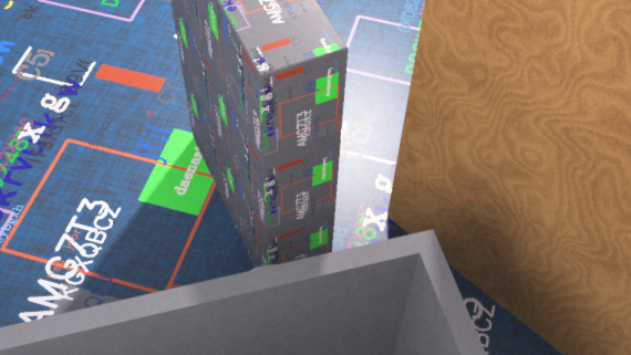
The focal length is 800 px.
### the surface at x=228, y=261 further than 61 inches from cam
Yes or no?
No.

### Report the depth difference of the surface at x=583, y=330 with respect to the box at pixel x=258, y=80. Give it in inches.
by 6.0 inches

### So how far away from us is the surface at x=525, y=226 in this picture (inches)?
Roughly 23.1 inches from the viewpoint.

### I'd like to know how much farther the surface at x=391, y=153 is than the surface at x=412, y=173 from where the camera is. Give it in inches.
Just about 4.6 inches.

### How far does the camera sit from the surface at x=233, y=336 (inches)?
Close to 18.6 inches.

